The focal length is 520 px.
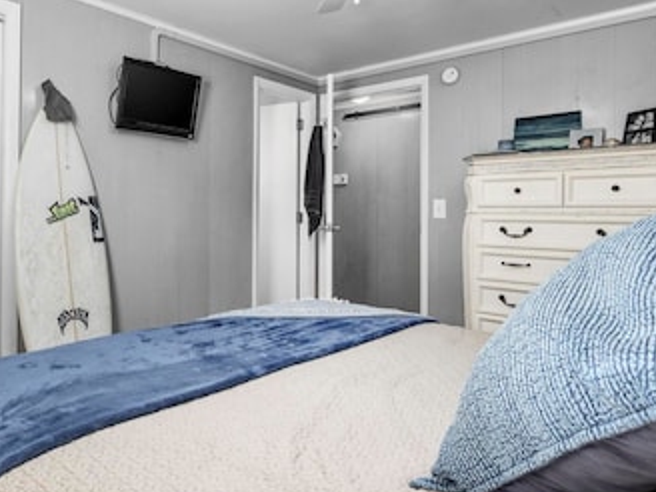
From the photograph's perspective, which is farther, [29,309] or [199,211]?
[199,211]

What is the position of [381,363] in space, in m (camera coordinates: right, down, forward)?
(0.13, 0.31, 1.47)

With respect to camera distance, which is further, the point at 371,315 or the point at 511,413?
the point at 371,315

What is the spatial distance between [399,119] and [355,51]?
1030 millimetres

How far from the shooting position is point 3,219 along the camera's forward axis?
2.45 meters

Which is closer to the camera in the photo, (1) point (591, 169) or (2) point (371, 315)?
(2) point (371, 315)

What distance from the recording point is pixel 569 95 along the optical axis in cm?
350

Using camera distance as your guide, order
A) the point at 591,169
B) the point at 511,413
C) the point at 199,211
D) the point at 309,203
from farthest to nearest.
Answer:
the point at 309,203 > the point at 199,211 > the point at 591,169 > the point at 511,413

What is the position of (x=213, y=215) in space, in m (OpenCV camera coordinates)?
(-0.85, -0.23, 3.66)

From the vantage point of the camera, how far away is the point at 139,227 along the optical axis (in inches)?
124

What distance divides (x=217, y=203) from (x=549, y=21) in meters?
2.43

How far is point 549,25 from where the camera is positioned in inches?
137

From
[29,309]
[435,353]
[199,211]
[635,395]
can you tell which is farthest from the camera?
[199,211]

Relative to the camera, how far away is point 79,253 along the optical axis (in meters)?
2.70

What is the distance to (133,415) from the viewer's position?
1020 mm

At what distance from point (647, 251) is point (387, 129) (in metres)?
4.21

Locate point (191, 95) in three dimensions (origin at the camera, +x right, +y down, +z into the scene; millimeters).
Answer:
(-922, -1003, 3298)

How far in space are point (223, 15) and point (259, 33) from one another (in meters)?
0.38

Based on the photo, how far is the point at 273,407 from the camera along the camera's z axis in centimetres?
112

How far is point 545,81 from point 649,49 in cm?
54

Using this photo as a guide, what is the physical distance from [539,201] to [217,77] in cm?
222

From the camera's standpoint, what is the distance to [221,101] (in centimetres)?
365

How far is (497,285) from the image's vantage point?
319cm
